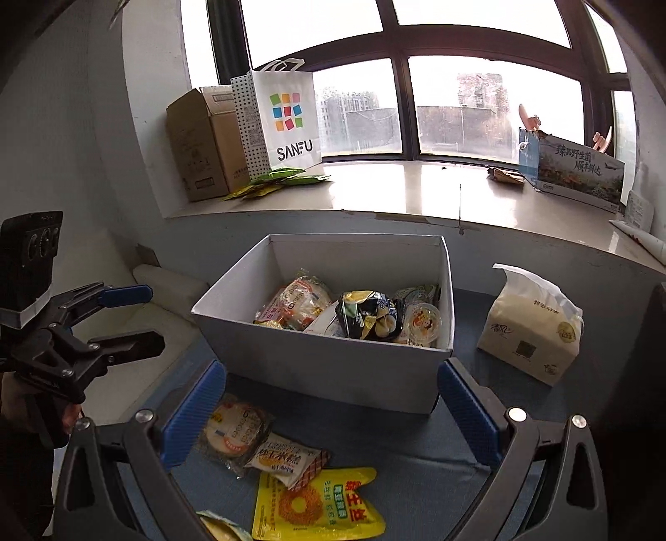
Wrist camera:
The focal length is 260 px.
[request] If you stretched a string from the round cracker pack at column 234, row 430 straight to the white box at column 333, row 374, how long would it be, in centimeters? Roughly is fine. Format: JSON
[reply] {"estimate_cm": 14}
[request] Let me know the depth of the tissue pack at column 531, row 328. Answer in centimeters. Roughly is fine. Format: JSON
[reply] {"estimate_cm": 23}
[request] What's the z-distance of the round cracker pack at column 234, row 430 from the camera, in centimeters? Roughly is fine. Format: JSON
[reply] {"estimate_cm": 25}
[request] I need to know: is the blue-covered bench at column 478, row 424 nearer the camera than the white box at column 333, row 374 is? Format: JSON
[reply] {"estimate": true}
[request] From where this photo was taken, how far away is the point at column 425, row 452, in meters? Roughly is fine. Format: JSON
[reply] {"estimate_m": 0.21}
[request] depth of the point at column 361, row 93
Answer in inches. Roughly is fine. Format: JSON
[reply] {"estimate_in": 29}
